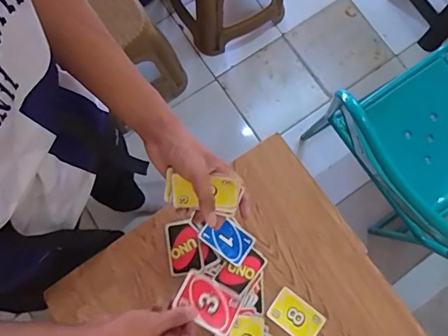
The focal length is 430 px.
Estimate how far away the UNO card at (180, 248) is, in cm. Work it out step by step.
Endpoints: (177, 221), (185, 275)
True span: about 8.9 cm
Span in the image = sqrt((185 - 177)^2 + (275 - 221)^2) = 55 px
Depth = focal length * true span / span in the image = 430 * 8.9 / 55 = 69.6 cm
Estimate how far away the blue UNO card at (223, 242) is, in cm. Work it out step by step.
Endpoints: (204, 224), (246, 256)
True span: about 8.7 cm
Span in the image = sqrt((246 - 204)^2 + (256 - 224)^2) = 53 px
Depth = focal length * true span / span in the image = 430 * 8.7 / 53 = 70.6 cm
